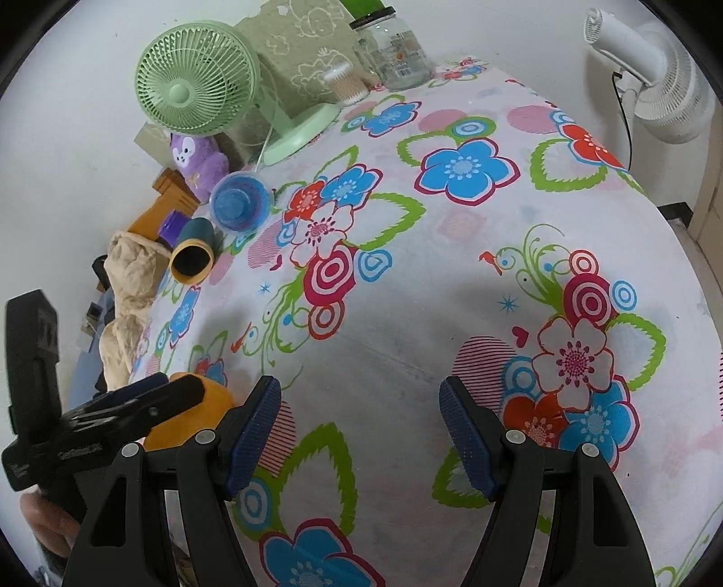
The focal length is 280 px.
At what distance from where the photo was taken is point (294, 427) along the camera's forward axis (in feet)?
0.511

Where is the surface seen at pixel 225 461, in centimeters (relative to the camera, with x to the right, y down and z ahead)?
(-3.8, 4.4, 6.5)

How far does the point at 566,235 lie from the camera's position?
11.9cm

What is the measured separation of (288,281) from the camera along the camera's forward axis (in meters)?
0.225

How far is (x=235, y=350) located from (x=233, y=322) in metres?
0.033

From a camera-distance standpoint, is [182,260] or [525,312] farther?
[182,260]

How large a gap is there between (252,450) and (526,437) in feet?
0.292

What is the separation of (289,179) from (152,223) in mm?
655

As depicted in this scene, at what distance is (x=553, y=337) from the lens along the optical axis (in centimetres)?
10.5

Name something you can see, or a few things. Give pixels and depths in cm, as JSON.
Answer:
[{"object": "orange cup", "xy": [190, 418], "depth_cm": 13.9}]

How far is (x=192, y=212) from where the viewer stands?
0.643 meters

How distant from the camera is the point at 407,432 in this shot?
0.122 m

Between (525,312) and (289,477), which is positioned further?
(289,477)

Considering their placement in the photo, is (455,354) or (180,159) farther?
(180,159)

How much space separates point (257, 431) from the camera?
87mm

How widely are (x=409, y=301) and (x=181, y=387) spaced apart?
0.463 ft

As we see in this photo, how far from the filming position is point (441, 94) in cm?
26.4

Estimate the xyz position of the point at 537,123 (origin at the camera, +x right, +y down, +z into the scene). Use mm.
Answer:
(157, -164, 165)
